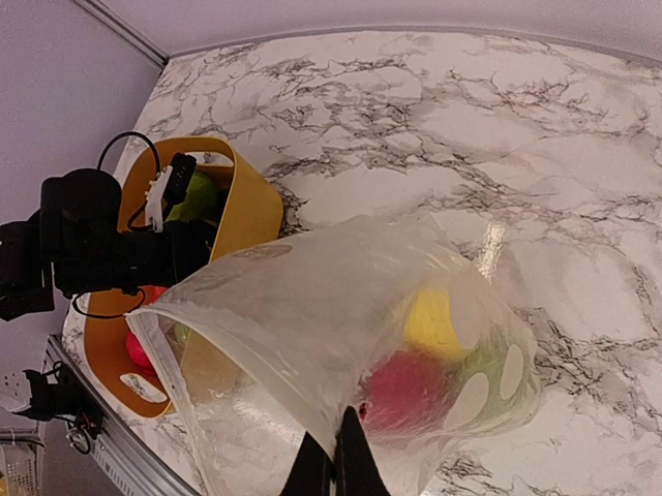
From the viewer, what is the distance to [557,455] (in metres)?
0.240

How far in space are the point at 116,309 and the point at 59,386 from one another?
304 millimetres

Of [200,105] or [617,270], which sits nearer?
[617,270]

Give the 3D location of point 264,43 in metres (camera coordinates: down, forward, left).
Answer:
(-0.355, 0.557, 0.103)

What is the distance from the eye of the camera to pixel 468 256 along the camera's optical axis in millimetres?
329

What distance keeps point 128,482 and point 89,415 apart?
0.492ft

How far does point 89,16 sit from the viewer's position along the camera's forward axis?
568 mm

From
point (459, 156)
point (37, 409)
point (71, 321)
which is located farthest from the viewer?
point (71, 321)

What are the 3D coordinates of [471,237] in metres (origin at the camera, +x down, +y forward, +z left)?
(-0.008, 0.332, -0.147)

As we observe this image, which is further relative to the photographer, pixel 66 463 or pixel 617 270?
pixel 66 463

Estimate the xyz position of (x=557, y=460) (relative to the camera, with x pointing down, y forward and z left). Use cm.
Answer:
(19.9, 23.8, -21.7)

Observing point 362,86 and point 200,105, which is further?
point 200,105

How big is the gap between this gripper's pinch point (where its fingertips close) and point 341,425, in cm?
1.3

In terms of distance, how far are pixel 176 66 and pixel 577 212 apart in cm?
78.5

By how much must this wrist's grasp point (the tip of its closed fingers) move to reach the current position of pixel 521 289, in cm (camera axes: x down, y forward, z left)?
(-1.0, 20.4, -18.6)

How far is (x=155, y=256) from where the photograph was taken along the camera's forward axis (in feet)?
1.053

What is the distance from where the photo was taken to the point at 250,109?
0.520 metres

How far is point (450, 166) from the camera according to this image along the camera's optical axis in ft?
1.177

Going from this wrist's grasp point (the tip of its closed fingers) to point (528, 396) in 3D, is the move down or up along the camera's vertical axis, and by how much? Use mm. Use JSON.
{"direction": "down", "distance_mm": 85}

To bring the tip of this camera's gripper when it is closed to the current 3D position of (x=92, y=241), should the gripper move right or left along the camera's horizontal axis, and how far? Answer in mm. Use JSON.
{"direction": "left", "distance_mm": 185}

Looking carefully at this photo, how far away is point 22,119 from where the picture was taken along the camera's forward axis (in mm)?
519

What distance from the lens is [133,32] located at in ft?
2.152

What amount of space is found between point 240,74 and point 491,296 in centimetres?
52.0

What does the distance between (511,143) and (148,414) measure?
0.477m

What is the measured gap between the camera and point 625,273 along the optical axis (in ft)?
0.829

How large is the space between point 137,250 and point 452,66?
1.360 ft

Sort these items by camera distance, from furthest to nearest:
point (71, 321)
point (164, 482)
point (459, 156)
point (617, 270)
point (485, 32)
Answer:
point (71, 321)
point (164, 482)
point (485, 32)
point (459, 156)
point (617, 270)
